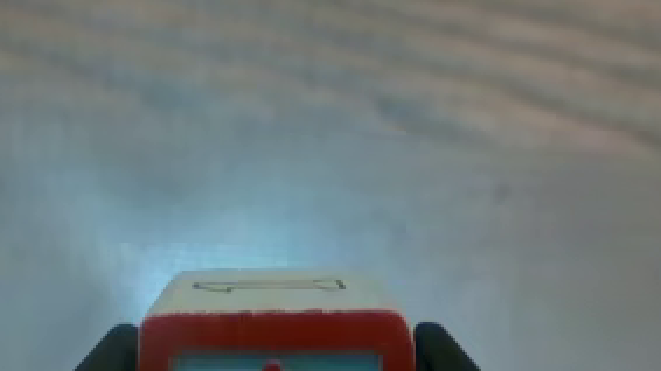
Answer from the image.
**Question:** What distance is there between point (40, 166) and point (508, 192)?
a. 46.2 cm b. 16.4 cm c. 27.5 cm d. 77.6 cm
**Answer:** b.

**Question:** what is distance of point (26, 19) to the camera
a. 16.7 cm b. 24.2 cm c. 11.6 cm
**Answer:** b.

**Question:** the depth at point (365, 45)?
a. 25.6 cm b. 13.4 cm
**Answer:** a.

**Question:** So how far away from us is point (40, 166) in this picture?
a. 25.6 cm b. 12.5 cm
**Answer:** a.

**Question:** At what distance from the camera does point (218, 262) appear?
a. 10.7 cm b. 27.2 cm c. 17.1 cm
**Answer:** b.

**Question:** What is the depth value of point (444, 283)?
a. 28.3 cm b. 52.3 cm
**Answer:** a.

